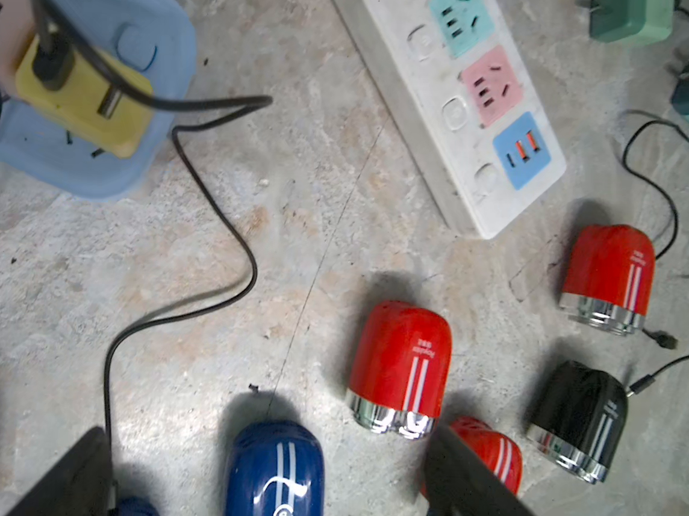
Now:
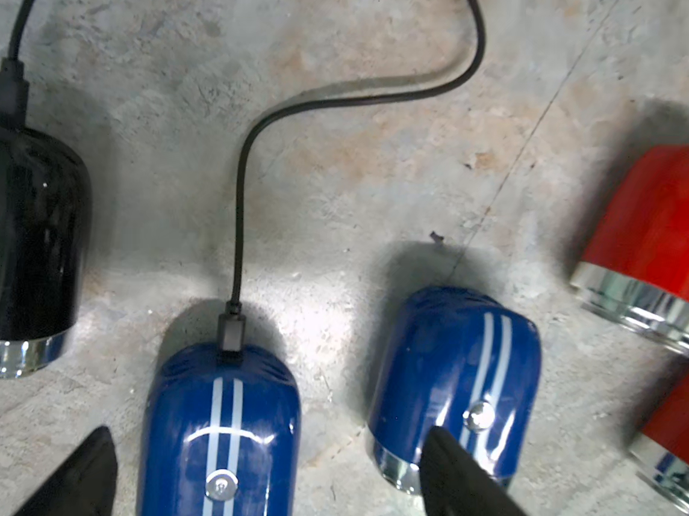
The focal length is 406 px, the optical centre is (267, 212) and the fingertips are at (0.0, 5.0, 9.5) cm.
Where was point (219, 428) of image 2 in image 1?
out of view
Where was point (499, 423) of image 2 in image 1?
out of view
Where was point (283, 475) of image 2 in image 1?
out of view
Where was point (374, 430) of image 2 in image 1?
out of view
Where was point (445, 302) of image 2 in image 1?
[256, 439]
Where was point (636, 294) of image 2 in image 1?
[370, 410]
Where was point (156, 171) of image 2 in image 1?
[45, 387]
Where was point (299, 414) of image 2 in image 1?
out of view
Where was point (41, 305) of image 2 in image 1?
out of view
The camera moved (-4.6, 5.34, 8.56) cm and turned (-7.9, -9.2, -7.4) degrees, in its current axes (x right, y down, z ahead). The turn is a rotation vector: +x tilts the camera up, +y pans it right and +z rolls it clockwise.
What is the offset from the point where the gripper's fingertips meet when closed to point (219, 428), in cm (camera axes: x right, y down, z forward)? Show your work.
Same point in image 1: out of view, so can't triangulate
Depth by eye: about 12.9 cm
Right of the camera: about -1.5 cm
Down from the camera: about 6.4 cm
From the fingertips = (right, down, depth) - fingertips = (-1.5, 6.4, 12.9) - (0.0, 5.0, 9.5) = (-1.5, 1.4, 3.4) cm
Between the fingers? no
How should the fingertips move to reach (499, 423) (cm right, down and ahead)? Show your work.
Same point in image 1: out of view, so can't triangulate
Depth by eye: about 13.9 cm
Right of the camera: about 8.0 cm
Down from the camera: about 6.8 cm
From the fingertips = (right, down, depth) - fingertips = (8.0, 6.8, 13.9) - (0.0, 5.0, 9.5) = (8.0, 1.8, 4.4) cm
Between the fingers? no
